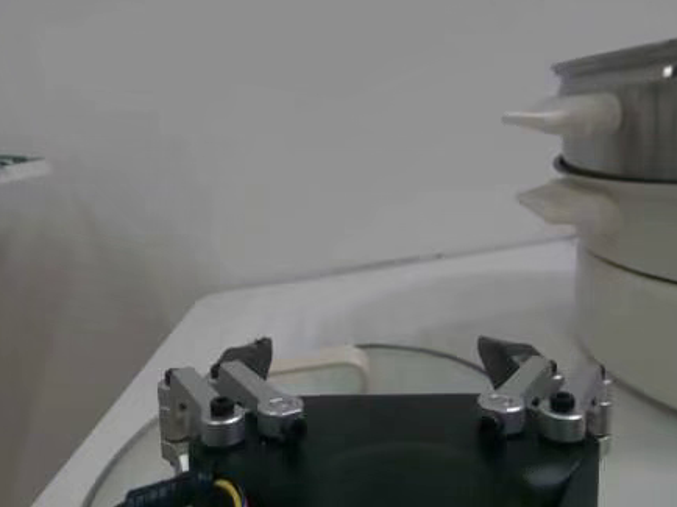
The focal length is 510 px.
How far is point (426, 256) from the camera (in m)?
0.692
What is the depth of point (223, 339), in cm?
53.3
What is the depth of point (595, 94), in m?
0.300
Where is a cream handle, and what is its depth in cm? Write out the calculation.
Pixel: (585, 114)
Edges: (504, 114), (620, 114)
Size in the image = 620 - 504 = 116 px
Physical size ≈ 7.2 cm
Distance = focal length * physical size / size in the image = 510 * 7.2 / 116 = 31.7 cm
